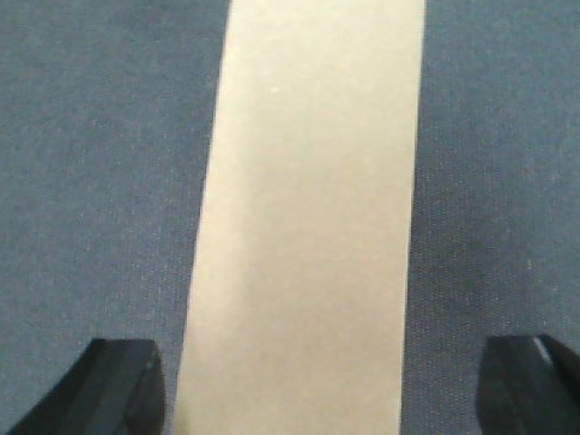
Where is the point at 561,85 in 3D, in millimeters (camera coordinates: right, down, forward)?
(151, -74, 325)

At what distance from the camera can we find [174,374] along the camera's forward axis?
259 mm

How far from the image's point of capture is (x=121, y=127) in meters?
0.330

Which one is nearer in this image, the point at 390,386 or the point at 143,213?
the point at 390,386

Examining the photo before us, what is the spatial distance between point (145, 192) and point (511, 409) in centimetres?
25.6

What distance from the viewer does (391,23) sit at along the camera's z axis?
14.8cm

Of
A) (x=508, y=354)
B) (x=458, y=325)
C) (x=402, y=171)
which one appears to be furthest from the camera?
(x=458, y=325)

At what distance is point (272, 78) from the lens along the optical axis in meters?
0.143

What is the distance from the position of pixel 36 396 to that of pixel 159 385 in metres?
0.219

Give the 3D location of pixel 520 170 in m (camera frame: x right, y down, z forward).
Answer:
(0.126, -0.026, 0.319)

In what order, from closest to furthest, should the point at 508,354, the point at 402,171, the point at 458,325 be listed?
the point at 508,354
the point at 402,171
the point at 458,325

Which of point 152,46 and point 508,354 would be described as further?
point 152,46

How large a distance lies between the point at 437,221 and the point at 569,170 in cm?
7.7

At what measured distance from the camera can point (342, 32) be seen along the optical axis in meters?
0.145

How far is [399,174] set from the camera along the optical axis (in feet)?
0.432

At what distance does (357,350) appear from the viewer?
0.121m

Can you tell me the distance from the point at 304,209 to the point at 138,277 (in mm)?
197

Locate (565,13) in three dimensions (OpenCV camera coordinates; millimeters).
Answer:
(157, -117, 334)

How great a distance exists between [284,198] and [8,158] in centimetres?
25.2

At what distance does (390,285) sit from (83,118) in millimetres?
259

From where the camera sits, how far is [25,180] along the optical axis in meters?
0.328

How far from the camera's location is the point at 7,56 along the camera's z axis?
0.343 meters
